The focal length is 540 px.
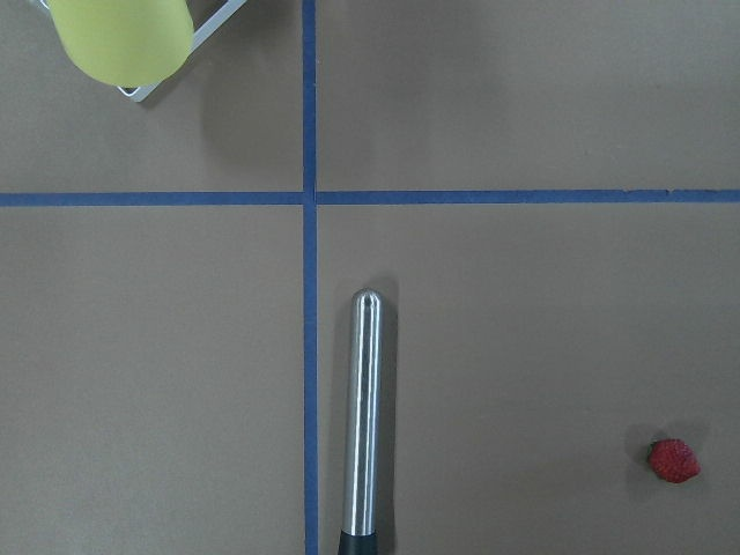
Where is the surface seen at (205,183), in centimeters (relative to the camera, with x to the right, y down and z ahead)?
(-12.3, -7.2, 39.9)

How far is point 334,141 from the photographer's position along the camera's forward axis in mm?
398

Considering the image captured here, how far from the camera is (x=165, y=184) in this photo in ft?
1.310

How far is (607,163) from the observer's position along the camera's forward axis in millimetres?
396

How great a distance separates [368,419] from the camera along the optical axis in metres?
0.383

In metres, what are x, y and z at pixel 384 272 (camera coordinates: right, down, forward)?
(0.010, -0.006, 0.399)

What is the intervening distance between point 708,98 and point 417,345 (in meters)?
0.281

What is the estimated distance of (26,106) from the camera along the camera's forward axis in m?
0.399

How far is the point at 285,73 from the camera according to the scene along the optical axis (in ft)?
1.304

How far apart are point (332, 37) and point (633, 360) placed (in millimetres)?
326

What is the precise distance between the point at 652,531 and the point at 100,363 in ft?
1.411

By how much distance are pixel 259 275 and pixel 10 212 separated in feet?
0.631

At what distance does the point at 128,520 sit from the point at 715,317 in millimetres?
462

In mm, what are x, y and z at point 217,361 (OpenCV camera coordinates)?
(-114, 60, 400)

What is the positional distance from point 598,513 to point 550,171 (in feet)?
0.841

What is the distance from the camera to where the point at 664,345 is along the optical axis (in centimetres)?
39.7

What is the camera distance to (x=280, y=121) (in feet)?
1.306

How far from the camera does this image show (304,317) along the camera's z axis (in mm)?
399
